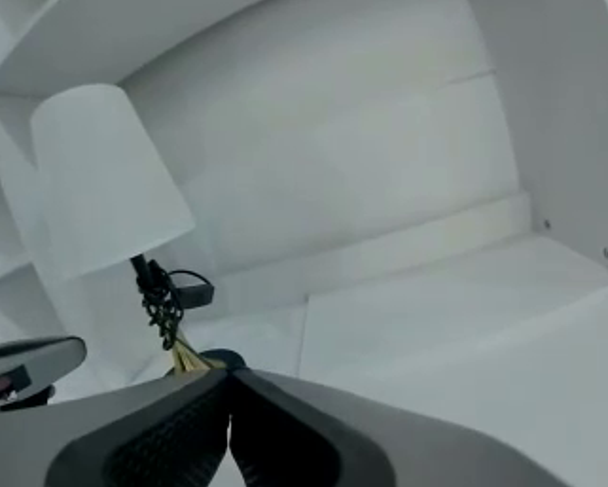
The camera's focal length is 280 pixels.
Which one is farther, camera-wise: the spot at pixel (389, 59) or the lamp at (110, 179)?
The spot at pixel (389, 59) is the farther one.

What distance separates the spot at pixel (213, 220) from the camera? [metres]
I'd estimate 0.499 meters.

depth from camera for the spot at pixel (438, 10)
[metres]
Looks like 0.361 meters.

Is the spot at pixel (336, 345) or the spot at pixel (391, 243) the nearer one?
The spot at pixel (336, 345) is closer.

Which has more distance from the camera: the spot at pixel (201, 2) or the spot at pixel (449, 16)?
Looks like the spot at pixel (449, 16).

